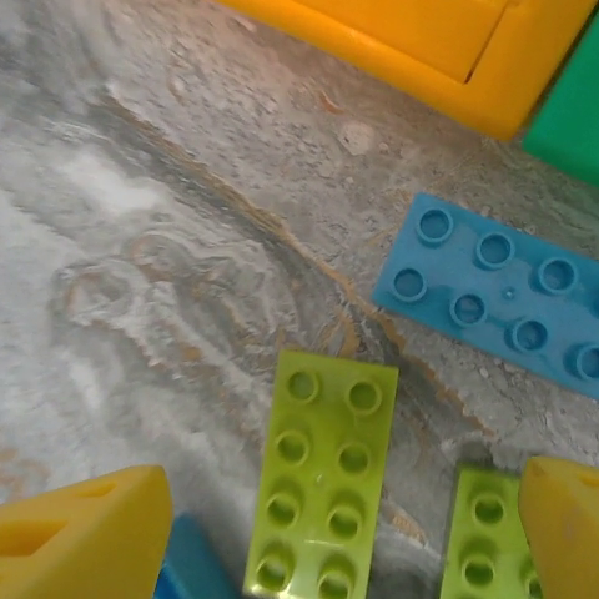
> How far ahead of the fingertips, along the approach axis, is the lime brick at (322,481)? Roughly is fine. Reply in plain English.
23 millimetres.
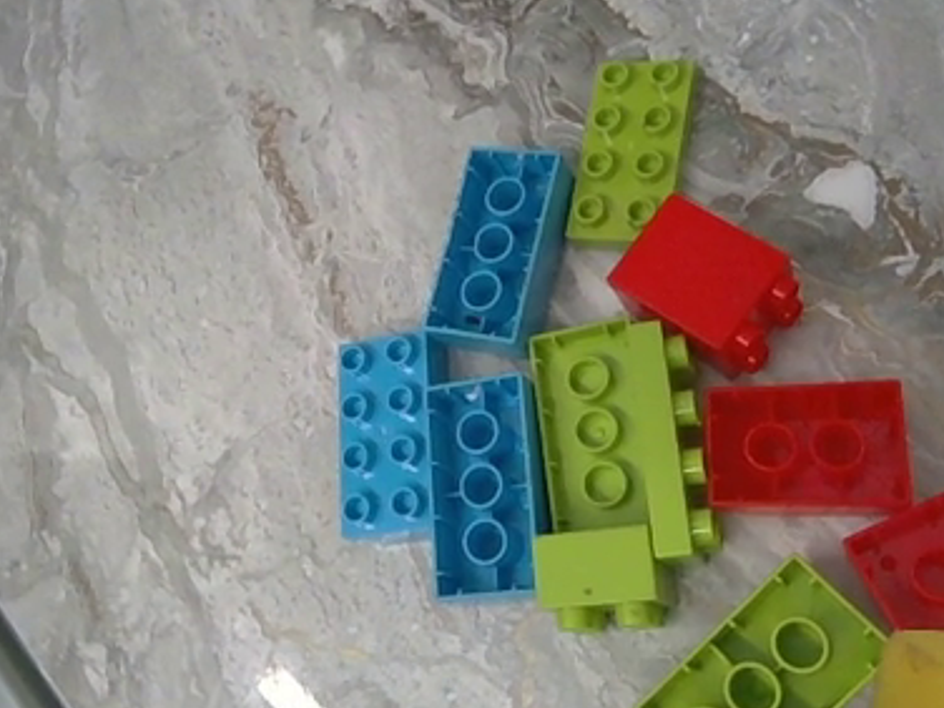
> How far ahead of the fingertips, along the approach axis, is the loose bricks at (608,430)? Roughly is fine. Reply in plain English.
176 millimetres.
